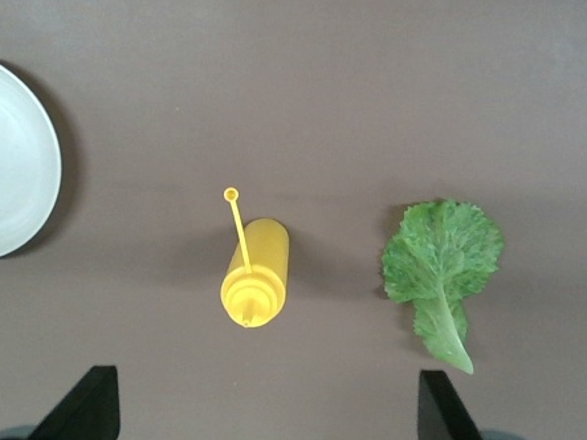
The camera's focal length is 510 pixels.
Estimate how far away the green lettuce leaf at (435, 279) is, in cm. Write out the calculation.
Physical size ≈ 14.2 cm
Edges: (421, 338), (455, 200)
Size in the image = √((455 − 421)² + (338 − 200)²) = 142 px
Depth = focal length × physical size ÷ size in the image = 510 × 14.2 ÷ 142 = 51.0 cm
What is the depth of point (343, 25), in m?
0.47
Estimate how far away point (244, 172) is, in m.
0.50
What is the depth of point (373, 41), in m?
0.47
